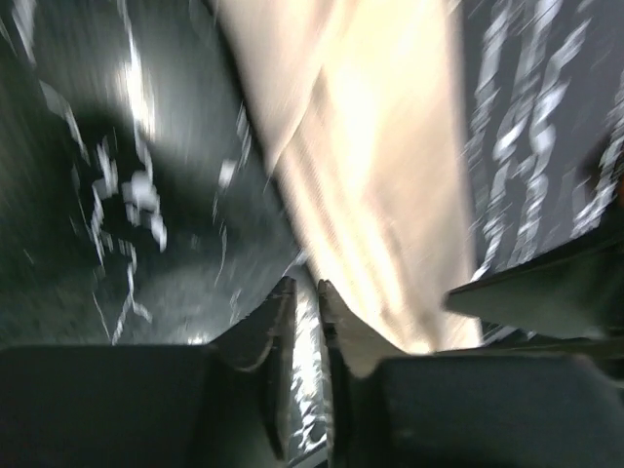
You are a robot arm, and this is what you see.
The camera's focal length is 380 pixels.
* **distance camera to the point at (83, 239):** 4.9 inches
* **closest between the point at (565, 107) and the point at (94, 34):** The point at (94, 34)
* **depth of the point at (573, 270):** 6.3 inches
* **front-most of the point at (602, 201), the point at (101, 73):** The point at (101, 73)
